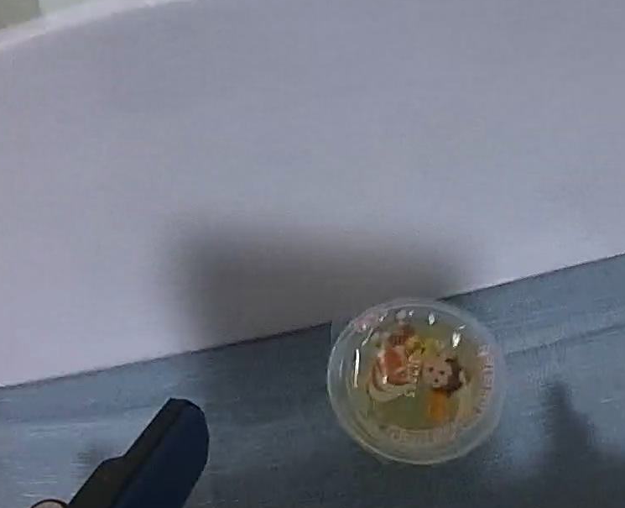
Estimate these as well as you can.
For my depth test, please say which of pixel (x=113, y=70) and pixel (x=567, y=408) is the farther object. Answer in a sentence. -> Of pixel (x=113, y=70) and pixel (x=567, y=408), the one farther from the camera is pixel (x=567, y=408).
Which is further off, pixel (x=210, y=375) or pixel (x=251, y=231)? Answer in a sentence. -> Between pixel (x=210, y=375) and pixel (x=251, y=231), the greater distance from the camera belongs to pixel (x=210, y=375).
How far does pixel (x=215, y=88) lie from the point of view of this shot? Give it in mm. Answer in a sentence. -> From where the picture was taken, pixel (x=215, y=88) is about 95 mm away.
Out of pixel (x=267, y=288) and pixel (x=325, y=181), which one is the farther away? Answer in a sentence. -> Checking pixel (x=267, y=288) against pixel (x=325, y=181), the farther from the camera turns out to be pixel (x=267, y=288).
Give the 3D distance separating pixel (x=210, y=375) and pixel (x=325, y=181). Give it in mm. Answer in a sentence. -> From pixel (x=210, y=375) to pixel (x=325, y=181) it is 82 mm.
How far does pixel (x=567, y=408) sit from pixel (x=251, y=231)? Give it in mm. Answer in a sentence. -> The real-world distance between pixel (x=251, y=231) and pixel (x=567, y=408) is approximately 113 mm.
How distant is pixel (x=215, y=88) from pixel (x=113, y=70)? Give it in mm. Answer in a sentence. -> The actual distance between pixel (x=113, y=70) and pixel (x=215, y=88) is close to 20 mm.
